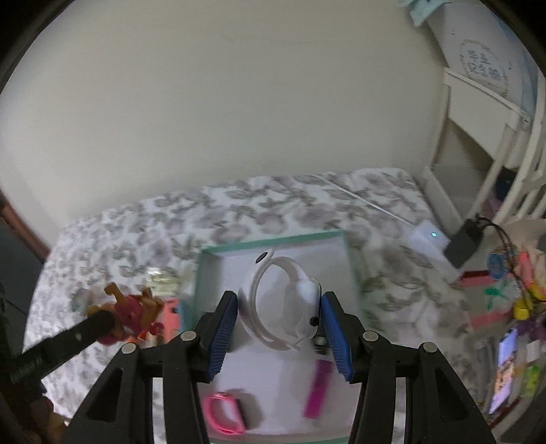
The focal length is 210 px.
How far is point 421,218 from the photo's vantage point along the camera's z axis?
340 mm

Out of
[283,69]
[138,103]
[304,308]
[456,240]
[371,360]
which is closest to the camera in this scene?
[371,360]

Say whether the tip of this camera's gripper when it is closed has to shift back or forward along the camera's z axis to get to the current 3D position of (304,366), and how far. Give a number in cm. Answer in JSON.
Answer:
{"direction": "forward", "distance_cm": 10.3}

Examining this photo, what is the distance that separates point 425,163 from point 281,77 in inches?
16.33

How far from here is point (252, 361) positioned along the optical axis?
24.4 centimetres

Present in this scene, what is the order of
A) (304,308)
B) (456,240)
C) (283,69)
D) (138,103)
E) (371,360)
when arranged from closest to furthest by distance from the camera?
(371,360) < (304,308) < (456,240) < (283,69) < (138,103)

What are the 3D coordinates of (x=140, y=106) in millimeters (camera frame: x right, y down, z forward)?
(-309, -304, 326)

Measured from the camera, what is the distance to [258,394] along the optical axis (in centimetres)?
21.6

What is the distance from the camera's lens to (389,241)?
322 mm

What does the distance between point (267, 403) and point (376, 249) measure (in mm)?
284

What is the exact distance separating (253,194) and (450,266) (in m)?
0.40

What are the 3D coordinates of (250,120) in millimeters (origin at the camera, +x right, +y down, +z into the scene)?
(-54, -249, 379)

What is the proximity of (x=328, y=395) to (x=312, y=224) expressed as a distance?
10.76 inches

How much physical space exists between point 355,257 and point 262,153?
0.29 m

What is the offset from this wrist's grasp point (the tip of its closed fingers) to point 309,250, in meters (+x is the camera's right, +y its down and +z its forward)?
(0.050, -0.021, 0.203)

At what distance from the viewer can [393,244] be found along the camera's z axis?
1.044ft

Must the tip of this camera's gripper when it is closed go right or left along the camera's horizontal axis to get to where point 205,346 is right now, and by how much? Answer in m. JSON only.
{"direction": "left", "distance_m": 0.029}

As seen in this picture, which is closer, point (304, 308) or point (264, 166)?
point (304, 308)

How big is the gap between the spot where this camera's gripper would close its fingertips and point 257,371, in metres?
0.17

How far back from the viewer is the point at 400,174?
41.5 centimetres

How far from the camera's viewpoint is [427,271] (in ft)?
0.91

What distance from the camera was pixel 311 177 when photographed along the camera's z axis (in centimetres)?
44.2

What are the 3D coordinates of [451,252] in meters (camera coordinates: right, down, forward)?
(0.269, 0.017, 0.240)

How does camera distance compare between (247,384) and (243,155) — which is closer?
(247,384)

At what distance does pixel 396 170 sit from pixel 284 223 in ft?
1.00

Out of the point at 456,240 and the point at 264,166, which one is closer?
the point at 456,240

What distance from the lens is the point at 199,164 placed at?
0.45 m
